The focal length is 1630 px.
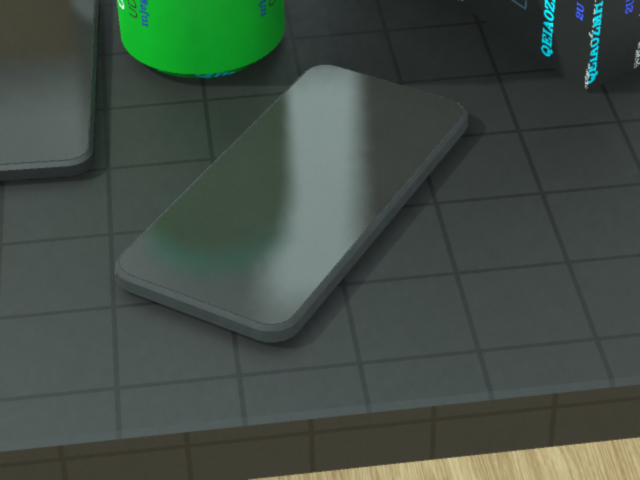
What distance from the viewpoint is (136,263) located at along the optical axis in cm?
58.4

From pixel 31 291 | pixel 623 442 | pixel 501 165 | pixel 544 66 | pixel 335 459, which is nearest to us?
pixel 335 459

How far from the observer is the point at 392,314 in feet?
1.880

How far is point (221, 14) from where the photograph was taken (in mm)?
665

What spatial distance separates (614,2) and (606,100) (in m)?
0.041

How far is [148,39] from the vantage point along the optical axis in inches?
26.68

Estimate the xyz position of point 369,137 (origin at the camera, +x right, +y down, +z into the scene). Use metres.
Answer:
(0.019, -0.040, 0.640)

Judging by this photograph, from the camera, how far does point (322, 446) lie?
1.793ft

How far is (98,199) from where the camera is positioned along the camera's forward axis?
62.7 centimetres

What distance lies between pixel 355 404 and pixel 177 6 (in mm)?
204

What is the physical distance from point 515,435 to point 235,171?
0.153 m

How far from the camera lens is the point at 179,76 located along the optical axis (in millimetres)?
690

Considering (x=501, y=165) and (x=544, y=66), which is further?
(x=544, y=66)

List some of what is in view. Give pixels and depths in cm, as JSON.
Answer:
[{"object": "phone", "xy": [292, 203], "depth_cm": 60.9}]

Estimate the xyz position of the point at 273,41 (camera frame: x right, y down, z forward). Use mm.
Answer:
(-20, -84, 692)

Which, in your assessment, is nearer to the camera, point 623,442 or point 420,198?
point 420,198

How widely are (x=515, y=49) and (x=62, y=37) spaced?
0.638ft

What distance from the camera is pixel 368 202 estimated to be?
1.997 ft
